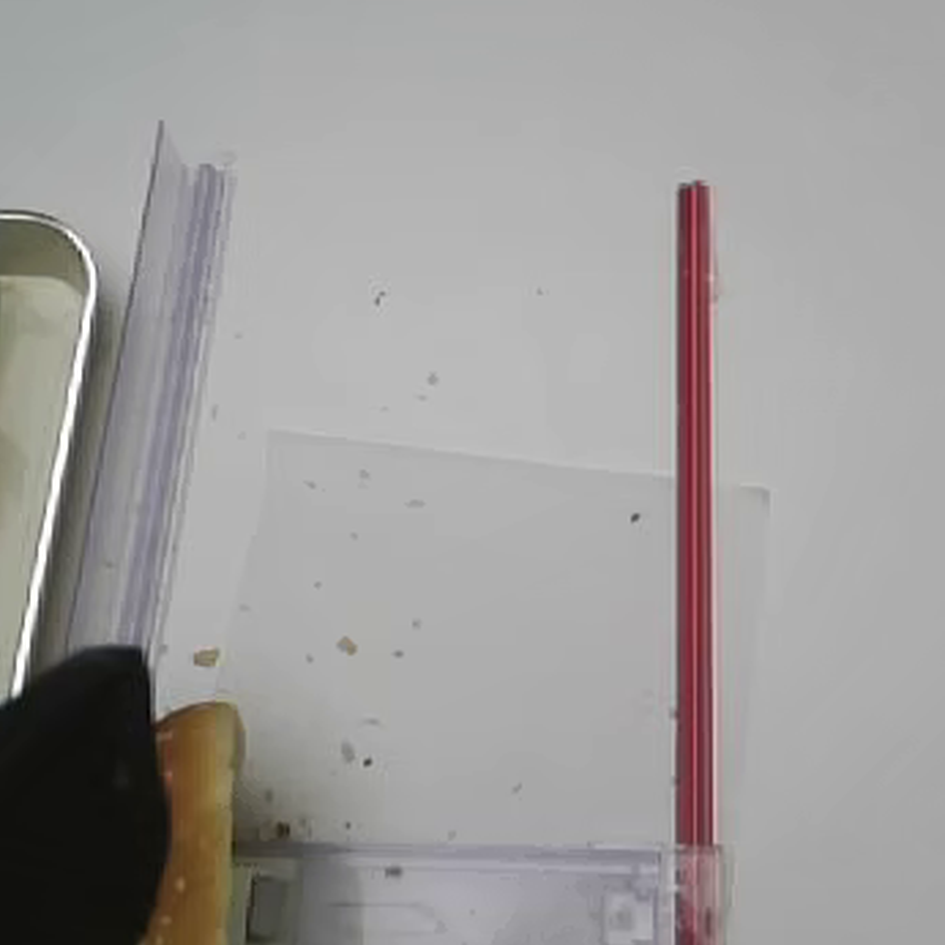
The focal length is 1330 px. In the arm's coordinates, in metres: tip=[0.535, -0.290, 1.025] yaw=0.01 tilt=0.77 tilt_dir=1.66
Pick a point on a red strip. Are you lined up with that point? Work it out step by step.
Red strip: at (697, 733)
Spot straight below the gripper: (683, 876)
Gap right in the image ≈ 0.004 m
Gap up in the image ≈ 0.038 m
Image right, in the arm's axes = (cos(yaw), sin(yaw)) = (cos(0.01), sin(0.01)) = (1.000, 0.010)
Image up, in the arm's axes = (-sin(yaw), cos(yaw)) = (-0.010, 1.000)
Move = gap right * image right + gap up * image up = 0.004 * (1.000, 0.010) + 0.038 * (-0.010, 1.000) = (0.004, 0.038) m
Target = tip + move = (0.535, -0.290) + (0.004, 0.038) = (0.539, -0.252) m
Length of the move = sqrt(0.004^2 + 0.038^2) = 0.038 m
Lined up (within 0.02 m)? 0.038 >= 0.02, so no
